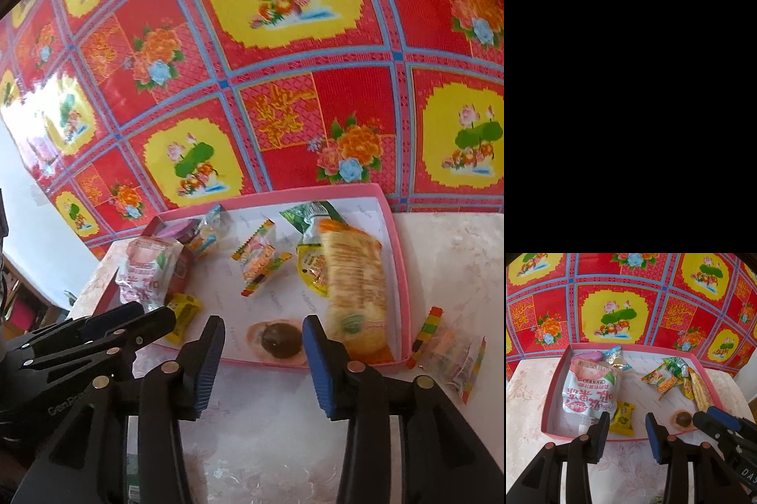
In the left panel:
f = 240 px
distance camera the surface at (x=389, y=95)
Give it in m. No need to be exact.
0.14 m
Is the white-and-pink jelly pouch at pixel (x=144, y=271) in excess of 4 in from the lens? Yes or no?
Yes
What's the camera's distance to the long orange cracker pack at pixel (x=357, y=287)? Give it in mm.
137 mm
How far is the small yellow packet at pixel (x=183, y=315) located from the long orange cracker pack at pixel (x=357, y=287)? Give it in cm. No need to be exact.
14 cm
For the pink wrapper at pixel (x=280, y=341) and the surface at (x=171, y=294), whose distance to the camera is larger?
The surface at (x=171, y=294)
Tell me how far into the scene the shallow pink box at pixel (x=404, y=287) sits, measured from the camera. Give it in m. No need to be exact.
0.13 m
